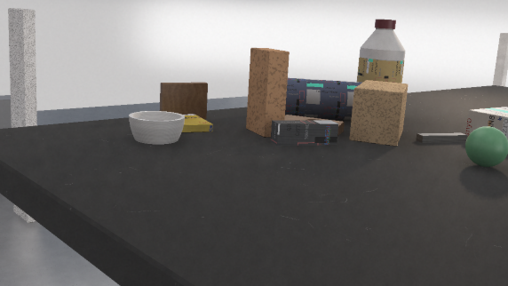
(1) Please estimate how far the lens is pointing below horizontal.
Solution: 13°
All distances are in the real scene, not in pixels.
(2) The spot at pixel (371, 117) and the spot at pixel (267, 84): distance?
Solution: 12.2 cm
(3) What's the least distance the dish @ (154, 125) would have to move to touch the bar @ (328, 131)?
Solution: 9.3 cm
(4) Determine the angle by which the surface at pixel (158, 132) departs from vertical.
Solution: 14°
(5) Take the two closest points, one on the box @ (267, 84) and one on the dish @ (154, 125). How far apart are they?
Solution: 9.0 cm
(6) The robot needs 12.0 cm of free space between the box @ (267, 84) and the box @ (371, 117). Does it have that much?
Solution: no
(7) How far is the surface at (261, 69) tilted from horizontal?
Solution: 90°
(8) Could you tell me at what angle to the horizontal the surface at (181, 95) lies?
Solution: 90°
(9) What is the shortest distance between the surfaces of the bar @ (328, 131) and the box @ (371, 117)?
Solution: 2.5 cm
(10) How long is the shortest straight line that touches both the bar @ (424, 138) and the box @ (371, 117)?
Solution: 1.8 cm
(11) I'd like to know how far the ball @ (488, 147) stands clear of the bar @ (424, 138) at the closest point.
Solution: 8.0 cm
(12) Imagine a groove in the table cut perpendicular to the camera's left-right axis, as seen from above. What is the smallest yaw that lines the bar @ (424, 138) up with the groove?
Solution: 71°
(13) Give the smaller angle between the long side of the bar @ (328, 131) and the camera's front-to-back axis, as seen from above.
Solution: 72°
